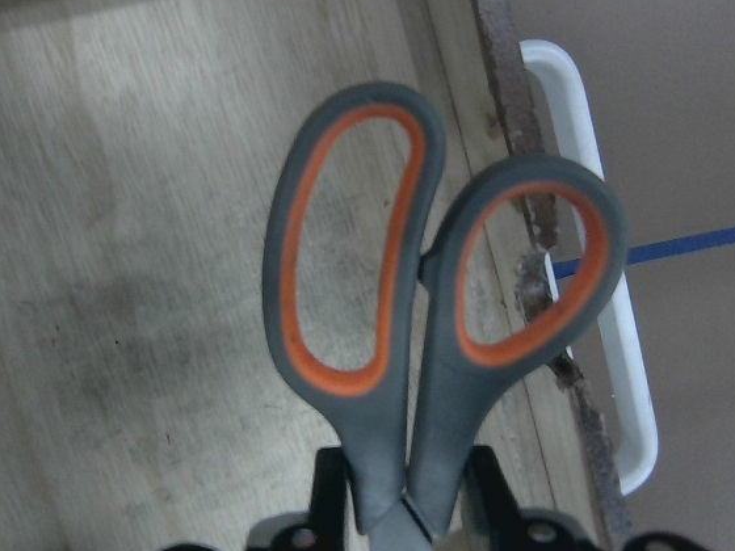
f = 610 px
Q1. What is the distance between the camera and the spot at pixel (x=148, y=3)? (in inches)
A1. Close to 7.9 in.

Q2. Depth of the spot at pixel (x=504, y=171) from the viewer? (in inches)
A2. 4.9 in from the camera.

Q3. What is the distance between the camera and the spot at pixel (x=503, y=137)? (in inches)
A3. 7.3 in, roughly.

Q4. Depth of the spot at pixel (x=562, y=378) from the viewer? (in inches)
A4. About 7.3 in.

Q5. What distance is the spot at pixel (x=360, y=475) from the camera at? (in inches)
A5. 5.6 in from the camera.

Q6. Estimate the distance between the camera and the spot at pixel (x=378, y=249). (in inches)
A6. The depth is 9.2 in.

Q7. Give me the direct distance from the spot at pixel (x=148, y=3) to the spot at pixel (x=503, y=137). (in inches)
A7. Estimated: 5.0 in.

